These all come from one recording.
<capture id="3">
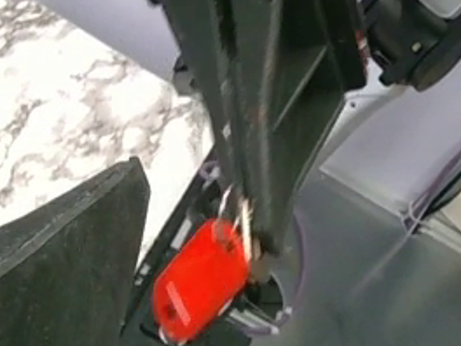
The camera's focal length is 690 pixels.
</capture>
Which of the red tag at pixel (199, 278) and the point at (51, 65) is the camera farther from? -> the point at (51, 65)
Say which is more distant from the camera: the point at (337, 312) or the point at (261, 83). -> the point at (337, 312)
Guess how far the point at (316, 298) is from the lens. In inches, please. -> 33.5 inches
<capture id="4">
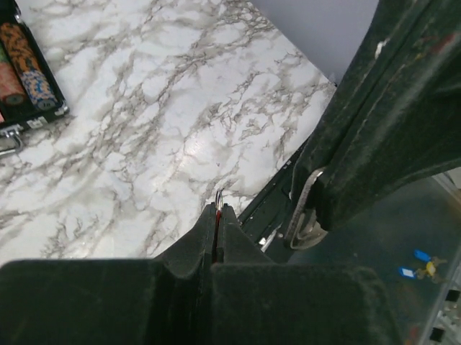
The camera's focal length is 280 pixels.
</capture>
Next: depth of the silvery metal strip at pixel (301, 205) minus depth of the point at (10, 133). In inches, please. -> -16.7 inches
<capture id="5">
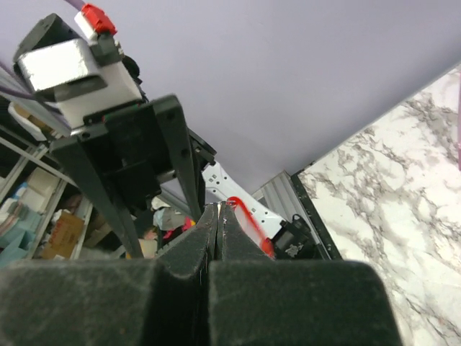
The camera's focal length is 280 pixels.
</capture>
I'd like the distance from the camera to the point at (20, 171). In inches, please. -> 86.2 inches
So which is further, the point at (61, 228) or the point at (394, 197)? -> the point at (61, 228)
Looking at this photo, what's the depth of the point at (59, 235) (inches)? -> 80.8 inches
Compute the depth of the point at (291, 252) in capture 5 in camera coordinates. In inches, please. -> 22.7 inches
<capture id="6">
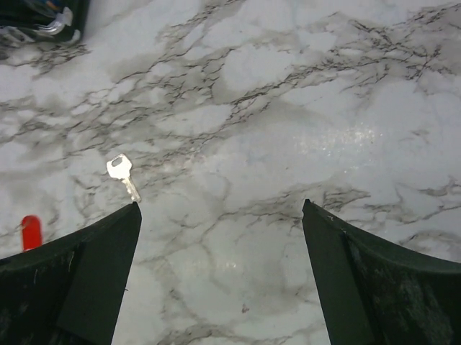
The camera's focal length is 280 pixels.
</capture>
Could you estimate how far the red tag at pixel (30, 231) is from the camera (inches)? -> 11.8 inches
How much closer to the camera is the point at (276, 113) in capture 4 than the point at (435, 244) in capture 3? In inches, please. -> 12.2 inches
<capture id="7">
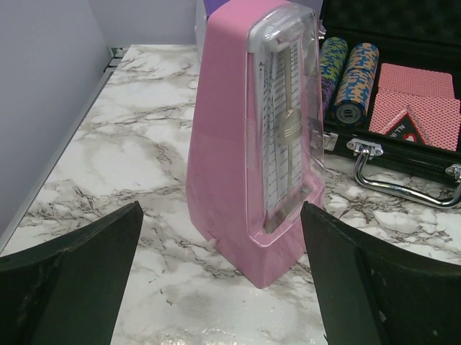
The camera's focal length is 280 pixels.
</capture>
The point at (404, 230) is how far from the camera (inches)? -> 10.6 inches
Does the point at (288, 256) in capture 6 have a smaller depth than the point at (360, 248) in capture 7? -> nope
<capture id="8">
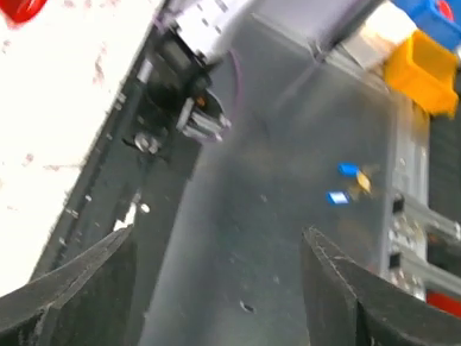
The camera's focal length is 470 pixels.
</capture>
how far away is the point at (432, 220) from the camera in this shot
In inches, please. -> 33.5 inches
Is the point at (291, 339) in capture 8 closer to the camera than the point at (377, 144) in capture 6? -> nope
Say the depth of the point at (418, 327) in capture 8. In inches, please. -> 2.9 inches
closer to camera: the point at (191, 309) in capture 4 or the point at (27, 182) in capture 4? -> the point at (191, 309) in capture 4
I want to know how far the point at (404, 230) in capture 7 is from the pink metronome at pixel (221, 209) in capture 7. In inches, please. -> 7.3 inches
